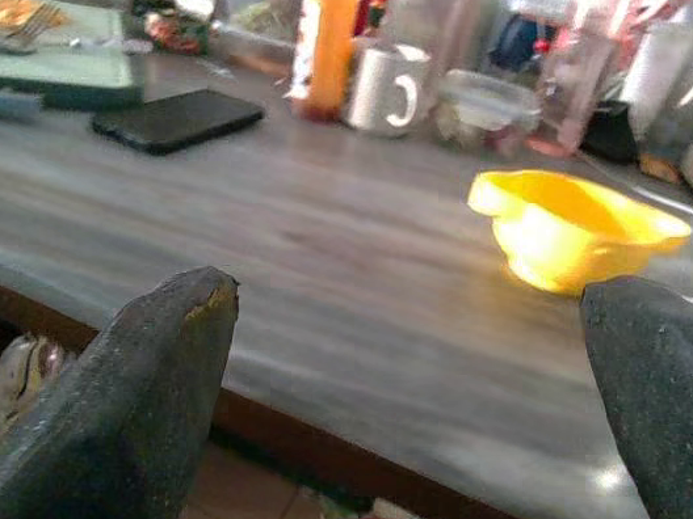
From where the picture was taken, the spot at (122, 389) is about 0.063 m away.
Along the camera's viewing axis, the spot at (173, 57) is 0.675 m out.
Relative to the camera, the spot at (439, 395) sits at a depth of 0.248 m.
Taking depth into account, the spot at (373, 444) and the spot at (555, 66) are 0.543 m apart.
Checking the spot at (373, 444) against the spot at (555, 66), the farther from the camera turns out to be the spot at (555, 66).
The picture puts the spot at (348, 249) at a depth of 0.348 m.
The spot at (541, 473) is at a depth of 0.220 m.
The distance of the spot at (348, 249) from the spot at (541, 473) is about 0.179 m.
